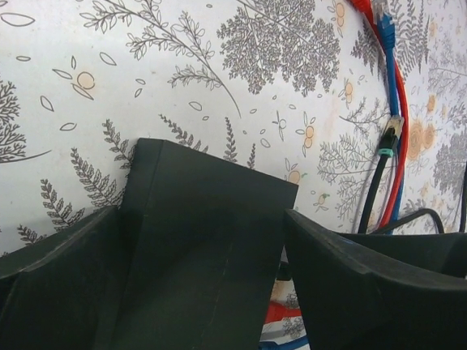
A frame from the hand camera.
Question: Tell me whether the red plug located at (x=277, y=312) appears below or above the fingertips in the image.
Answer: below

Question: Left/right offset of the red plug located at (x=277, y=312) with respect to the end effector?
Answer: right 5.4 centimeters

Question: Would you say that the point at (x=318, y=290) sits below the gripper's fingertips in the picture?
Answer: yes

